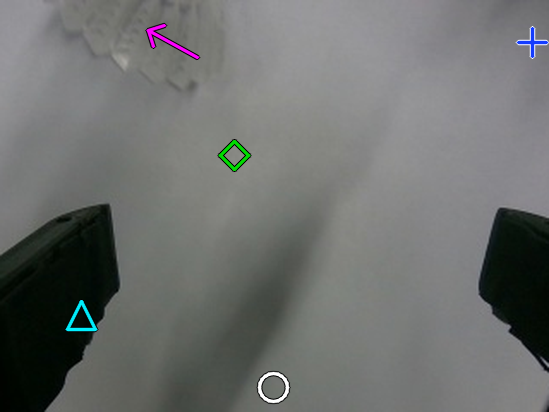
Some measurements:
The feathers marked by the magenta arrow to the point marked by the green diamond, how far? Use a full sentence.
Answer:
The direct distance between the feathers marked by the magenta arrow and the point marked by the green diamond works out to 62 millimetres.
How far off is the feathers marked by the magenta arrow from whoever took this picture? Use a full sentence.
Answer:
Measured from the camera, the feathers marked by the magenta arrow is 151 millimetres away.
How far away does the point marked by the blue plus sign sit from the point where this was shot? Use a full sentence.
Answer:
The point marked by the blue plus sign appears at a camera distance of 173 millimetres.
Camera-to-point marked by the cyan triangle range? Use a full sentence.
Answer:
The point marked by the cyan triangle sits 74 millimetres from the camera.
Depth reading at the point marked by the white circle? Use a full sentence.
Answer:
The point marked by the white circle has a depth from the camera of 160 millimetres.
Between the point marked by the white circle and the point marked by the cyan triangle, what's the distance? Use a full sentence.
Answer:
Taking depth into account, the point marked by the white circle and the point marked by the cyan triangle are 110 millimetres apart.
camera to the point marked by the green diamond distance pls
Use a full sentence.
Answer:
Looking through the camera, the point marked by the green diamond is about 156 millimetres away.
